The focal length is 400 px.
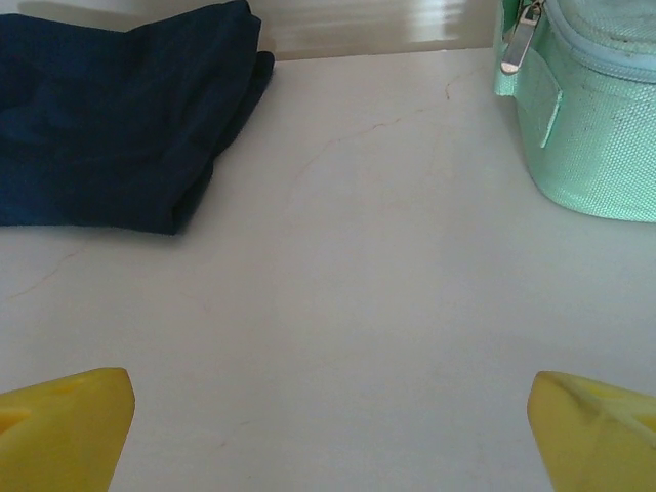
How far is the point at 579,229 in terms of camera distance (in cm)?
21.2

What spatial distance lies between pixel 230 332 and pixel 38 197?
0.574ft

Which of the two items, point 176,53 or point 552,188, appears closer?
point 552,188

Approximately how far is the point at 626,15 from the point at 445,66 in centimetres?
18.7

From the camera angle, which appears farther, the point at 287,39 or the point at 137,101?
the point at 287,39

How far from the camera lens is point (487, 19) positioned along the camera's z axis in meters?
0.369

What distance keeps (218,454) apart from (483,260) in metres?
0.154

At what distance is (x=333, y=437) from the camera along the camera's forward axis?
0.533 feet

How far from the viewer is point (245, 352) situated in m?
0.194

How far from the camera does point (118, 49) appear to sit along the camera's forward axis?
1.206ft

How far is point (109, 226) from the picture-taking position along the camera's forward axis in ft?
0.835

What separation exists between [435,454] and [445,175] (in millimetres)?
164

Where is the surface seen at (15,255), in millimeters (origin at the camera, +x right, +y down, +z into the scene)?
(-207, 6, 266)

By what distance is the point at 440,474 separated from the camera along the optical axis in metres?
0.148

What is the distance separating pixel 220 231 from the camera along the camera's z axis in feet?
0.827

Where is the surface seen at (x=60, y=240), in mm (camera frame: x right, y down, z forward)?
(-179, -4, 270)

